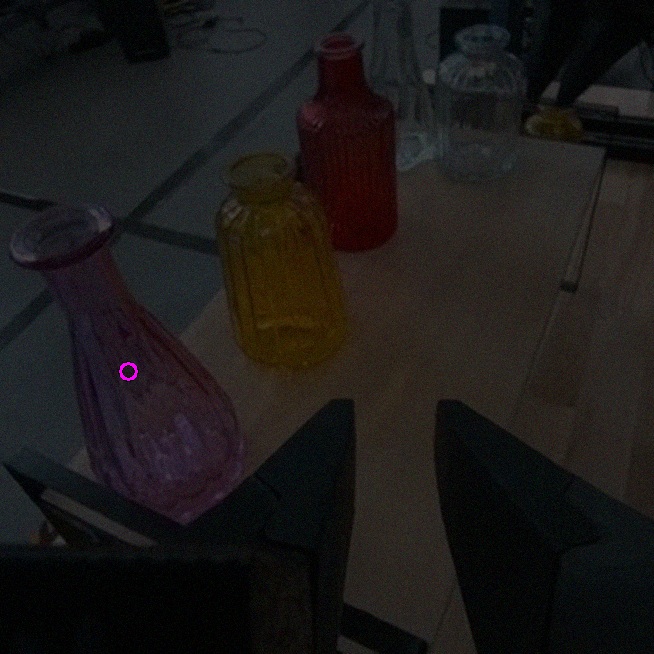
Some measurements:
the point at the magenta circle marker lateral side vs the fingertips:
left
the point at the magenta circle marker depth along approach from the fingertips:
11.2 centimeters
